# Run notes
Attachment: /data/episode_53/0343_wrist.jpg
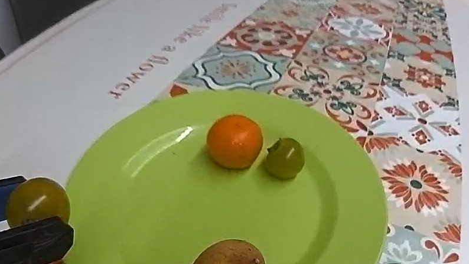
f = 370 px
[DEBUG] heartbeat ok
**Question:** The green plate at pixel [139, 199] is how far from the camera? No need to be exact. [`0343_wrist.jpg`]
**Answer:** 25 centimeters

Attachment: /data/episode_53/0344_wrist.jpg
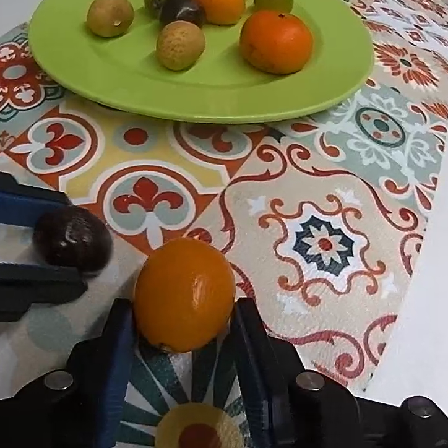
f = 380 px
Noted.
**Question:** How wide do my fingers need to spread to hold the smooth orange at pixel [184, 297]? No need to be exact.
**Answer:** 3 centimeters

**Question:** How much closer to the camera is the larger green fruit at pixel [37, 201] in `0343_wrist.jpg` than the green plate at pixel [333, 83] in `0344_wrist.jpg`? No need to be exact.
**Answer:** 5 centimeters

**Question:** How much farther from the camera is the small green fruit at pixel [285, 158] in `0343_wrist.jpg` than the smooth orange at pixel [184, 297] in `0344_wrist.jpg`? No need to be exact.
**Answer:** 14 centimeters

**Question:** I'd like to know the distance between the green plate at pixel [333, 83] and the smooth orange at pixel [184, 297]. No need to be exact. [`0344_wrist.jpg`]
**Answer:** 14 centimeters

